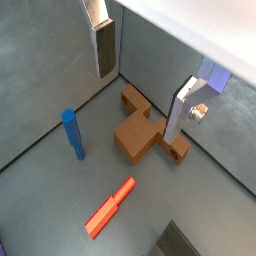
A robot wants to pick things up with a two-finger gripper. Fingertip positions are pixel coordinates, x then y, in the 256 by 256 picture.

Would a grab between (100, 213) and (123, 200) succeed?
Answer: No

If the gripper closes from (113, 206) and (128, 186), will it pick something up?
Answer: No

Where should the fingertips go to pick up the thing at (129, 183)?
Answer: [[104, 194], [120, 219]]

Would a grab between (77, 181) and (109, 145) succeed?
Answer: No

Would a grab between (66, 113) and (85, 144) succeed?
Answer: Yes

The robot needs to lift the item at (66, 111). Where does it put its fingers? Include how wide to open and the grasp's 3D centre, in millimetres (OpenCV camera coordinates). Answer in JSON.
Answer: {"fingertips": [[60, 137], [84, 124]], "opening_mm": 43, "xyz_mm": [-90, 2, 270]}

